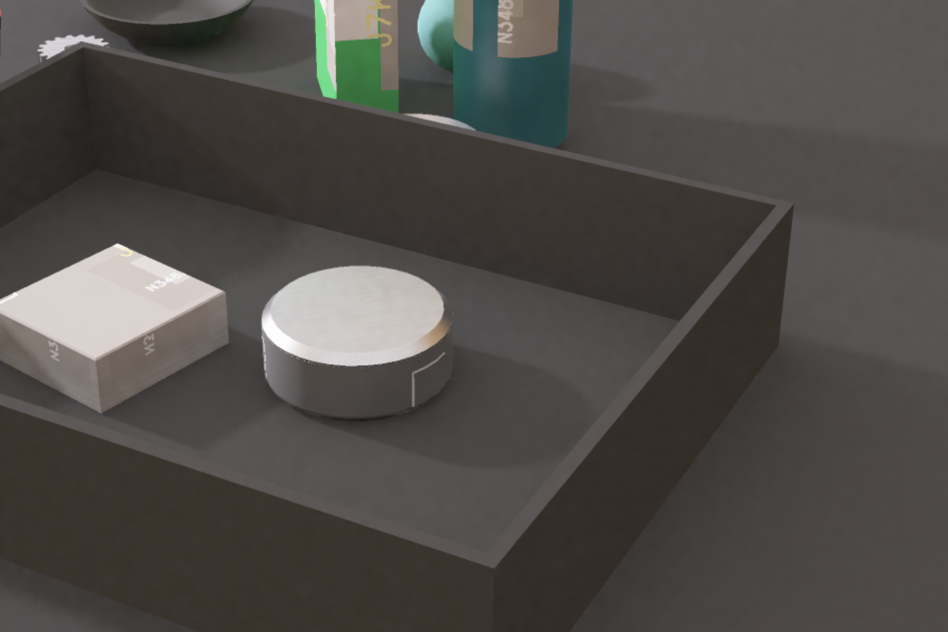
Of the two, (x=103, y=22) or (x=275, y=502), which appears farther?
(x=103, y=22)

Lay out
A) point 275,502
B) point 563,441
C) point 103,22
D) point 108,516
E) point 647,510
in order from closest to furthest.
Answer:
point 275,502 → point 108,516 → point 647,510 → point 563,441 → point 103,22

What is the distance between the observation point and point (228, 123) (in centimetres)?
95.4

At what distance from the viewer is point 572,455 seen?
25.72 inches

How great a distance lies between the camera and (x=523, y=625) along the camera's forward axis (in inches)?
25.08

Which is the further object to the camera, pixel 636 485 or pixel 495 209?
pixel 495 209

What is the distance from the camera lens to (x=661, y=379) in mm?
711

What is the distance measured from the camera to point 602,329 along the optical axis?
87.1cm

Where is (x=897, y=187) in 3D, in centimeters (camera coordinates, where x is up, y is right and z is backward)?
(7.1, 23.4, -101.3)

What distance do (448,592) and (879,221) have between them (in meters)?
0.451

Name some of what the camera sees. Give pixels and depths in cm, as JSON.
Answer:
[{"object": "box", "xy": [111, 326], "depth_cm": 81.2}]

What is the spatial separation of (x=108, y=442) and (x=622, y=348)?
0.929ft

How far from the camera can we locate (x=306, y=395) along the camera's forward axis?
31.30 inches

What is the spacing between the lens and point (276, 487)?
0.635 metres

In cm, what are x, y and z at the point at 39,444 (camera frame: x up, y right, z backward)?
(-4.8, -16.0, -67.7)

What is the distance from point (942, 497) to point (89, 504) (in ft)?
1.138

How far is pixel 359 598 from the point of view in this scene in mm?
634

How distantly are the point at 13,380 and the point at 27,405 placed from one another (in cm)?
15.4
